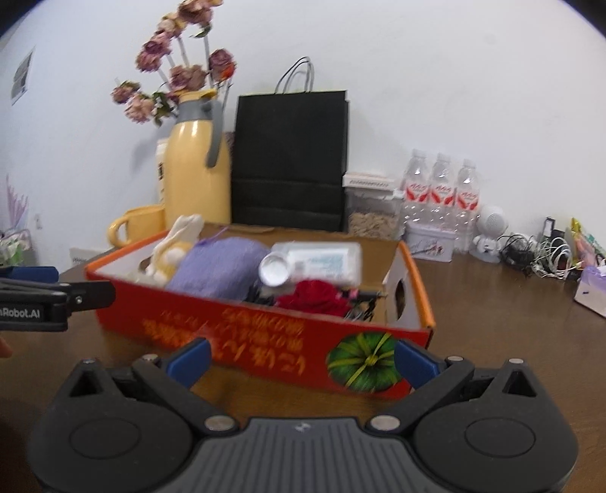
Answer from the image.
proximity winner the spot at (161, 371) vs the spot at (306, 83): the spot at (161, 371)
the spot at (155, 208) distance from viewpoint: 21.1 inches
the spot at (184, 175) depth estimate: 18.2 inches
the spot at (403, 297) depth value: 10.7 inches
